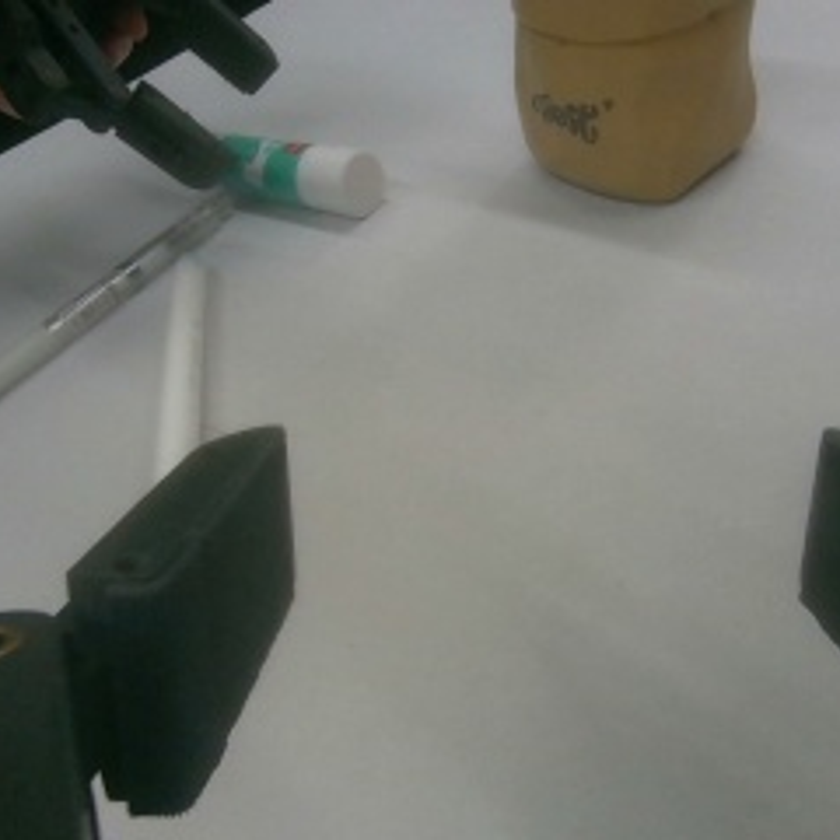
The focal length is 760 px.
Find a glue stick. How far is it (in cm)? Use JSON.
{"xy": [327, 180], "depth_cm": 29.9}
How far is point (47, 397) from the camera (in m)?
0.277
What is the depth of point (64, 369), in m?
0.287
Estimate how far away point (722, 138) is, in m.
0.261
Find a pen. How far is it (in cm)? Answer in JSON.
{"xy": [75, 320], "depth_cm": 29.8}
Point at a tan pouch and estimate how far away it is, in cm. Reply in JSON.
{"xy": [635, 92], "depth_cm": 23.9}
